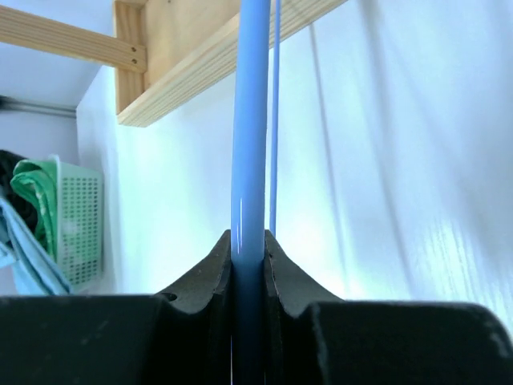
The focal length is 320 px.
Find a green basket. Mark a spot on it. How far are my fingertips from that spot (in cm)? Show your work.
Where the fingertips would meet: at (248, 238), depth ~ 14.9 cm
Green basket: at (78, 184), depth ~ 71.4 cm
Ahead = object depth - fingertip depth = 71.4 - 14.9 = 56.5 cm
Right of the fingertips ~ -40.3 cm
Down from the fingertips ~ -4.4 cm
Straight-line distance = sqrt(ahead**2 + right**2 + down**2) = sqrt(56.5**2 + (-40.3)**2 + (-4.4)**2) = 69.5 cm
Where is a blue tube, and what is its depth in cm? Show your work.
Position in the image: (248, 158)
Edge pixels: (232, 191), (264, 192)
Apparent size = sqrt((264 - 232)**2 + (192 - 191)**2) = 32 px
Physical size ~ 1.0 cm
Distance = focal length * physical size / apparent size = 320 * 1.0 / 32 = 10.0 cm
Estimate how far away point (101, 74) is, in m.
0.779
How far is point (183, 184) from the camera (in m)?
0.480
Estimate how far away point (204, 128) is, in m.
0.437
